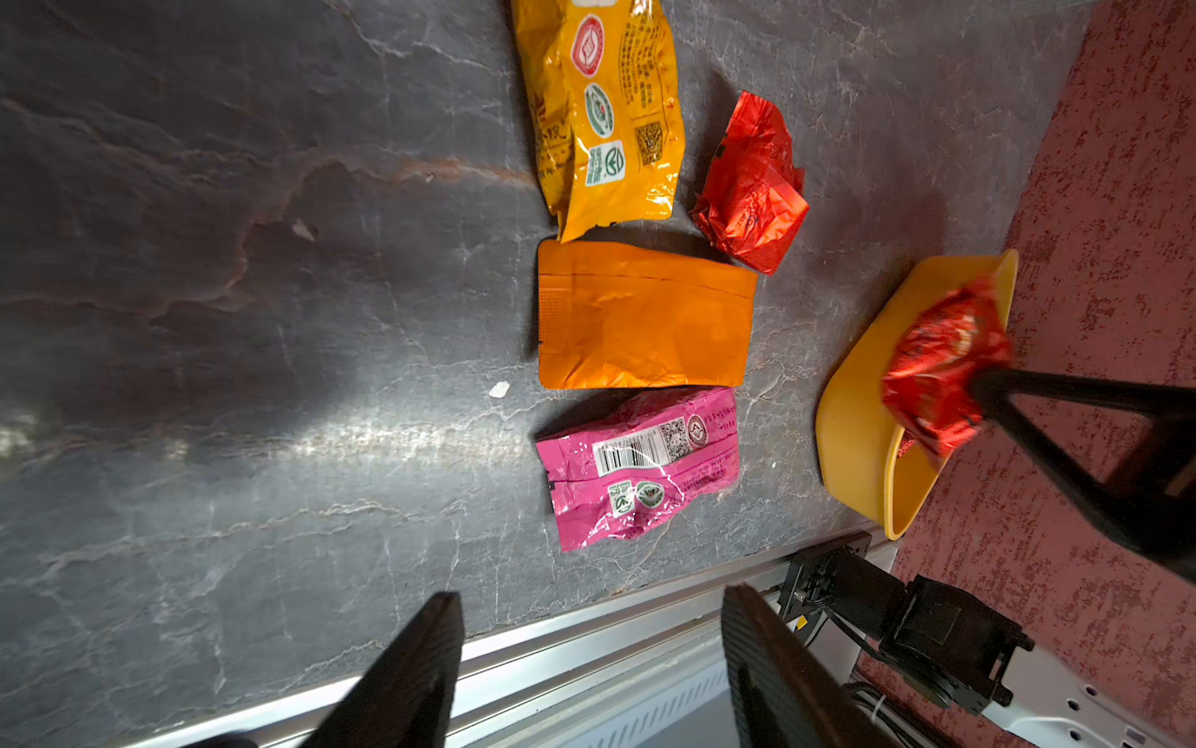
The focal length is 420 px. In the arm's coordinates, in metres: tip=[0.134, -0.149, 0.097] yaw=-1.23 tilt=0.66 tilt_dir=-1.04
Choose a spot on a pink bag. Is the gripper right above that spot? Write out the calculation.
Pink bag: pixel (640, 467)
Spot straight below the gripper: (453, 442)
Offset right in the image ≈ 0.075 m
Offset up in the image ≈ -0.025 m
Image right, in the arm's axes = (cos(yaw), sin(yaw)) = (cos(-1.23), sin(-1.23)) = (0.334, -0.942)
Image up, in the arm's axes = (-sin(yaw), cos(yaw)) = (0.942, 0.334)
Move = offset right · image right + offset up · image up = 0.075 · (0.334, -0.942) + (-0.025) · (0.942, 0.334) = (0.001, -0.079) m
Goal = tip + move = (0.134, -0.149) + (0.001, -0.079) = (0.135, -0.228) m
Length of the move = √(0.001² + (-0.079)²) = 0.079 m
Lined up (within 0.02 m)? 0.079 ≥ 0.02, so no
